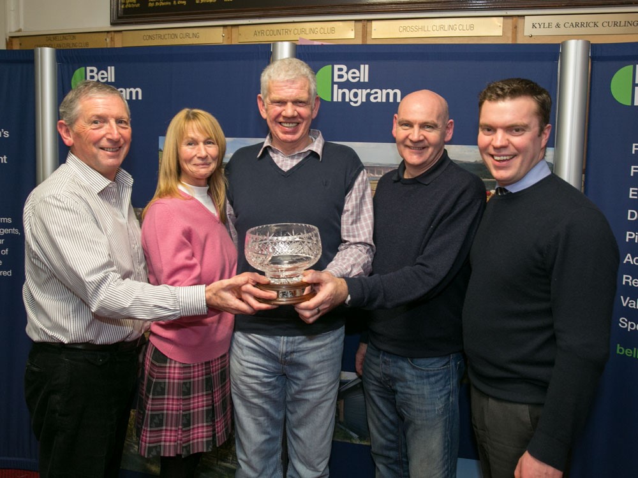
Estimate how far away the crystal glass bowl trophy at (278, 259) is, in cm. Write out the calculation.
Opposite edges: (282, 223), (282, 305)
True size: about 28.0 cm
Size in the image = 305 - 223 = 82 px
Focal length: about 520 px
Depth = focal length * true size / size in the image = 520 * 28.0 / 82 = 177.6 cm
